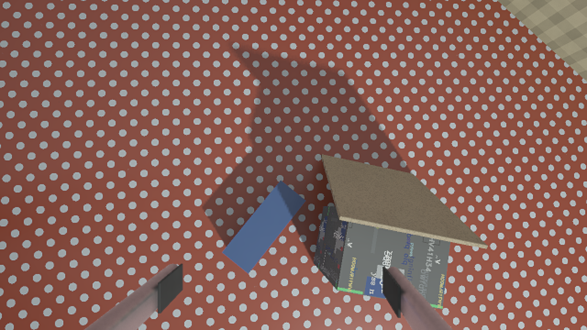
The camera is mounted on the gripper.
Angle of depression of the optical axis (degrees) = 81
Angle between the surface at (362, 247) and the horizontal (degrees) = 0
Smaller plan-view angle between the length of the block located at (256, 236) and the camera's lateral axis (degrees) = 51
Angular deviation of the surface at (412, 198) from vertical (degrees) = 27
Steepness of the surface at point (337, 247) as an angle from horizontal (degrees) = 90
